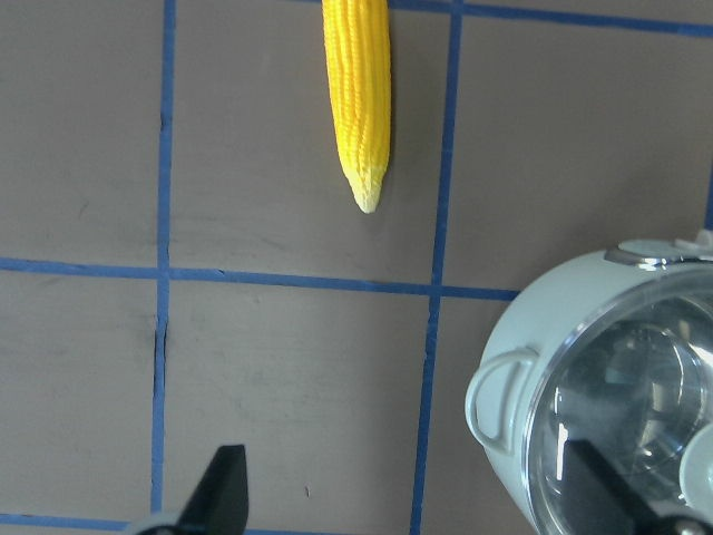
<question>Tell me how to nudge the arm so it's aiming right at the corn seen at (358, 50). Reply in plain English.</question>
<answer>Roughly 14 mm left and 198 mm up.</answer>
<question>I need the approach-axis distance from the fingertips to the corn. Reply in plain English.</question>
<answer>Approx. 252 mm.</answer>
